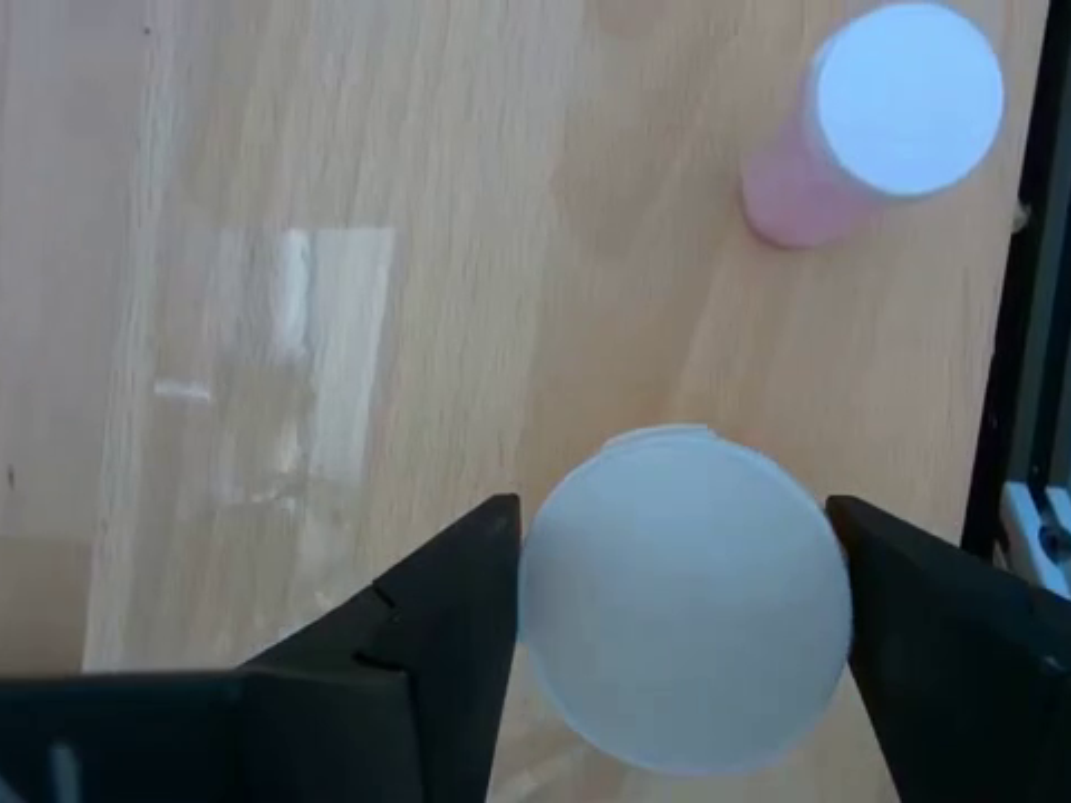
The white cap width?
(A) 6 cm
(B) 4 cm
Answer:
(B) 4 cm
